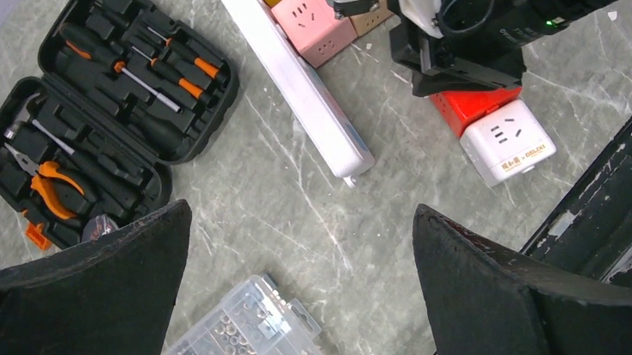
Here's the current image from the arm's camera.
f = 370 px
<question>In photo terms, if a rope tied to the white socket cube at (x=508, y=140) is pulled leftwards, does the white socket cube at (x=508, y=140) move toward the centre or away from the centre?</question>
<answer>toward the centre</answer>
<question>To place a caption next to the red cube at (x=468, y=105) outside the gap between the red cube at (x=468, y=105) and the gripper, should it sit to the left or right of the red cube at (x=468, y=105)?</question>
<answer>right</answer>
<question>For 'the gripper does not have the red cube at (x=468, y=105) on its ___ side' to be accurate in the camera view, which word goes in the blank, left or right?</question>
<answer>left</answer>
<question>A crop window starts centred on the image; to bring it closer to the white socket cube at (x=508, y=140), should it slide left or right?</question>
<answer>right</answer>
